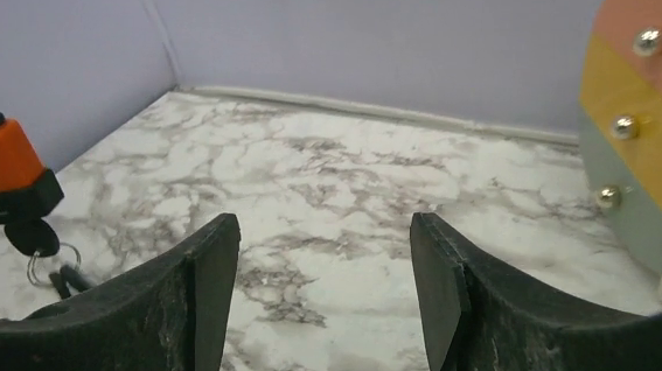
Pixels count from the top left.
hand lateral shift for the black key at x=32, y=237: 135 millimetres left
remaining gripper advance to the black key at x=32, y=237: 27 millimetres
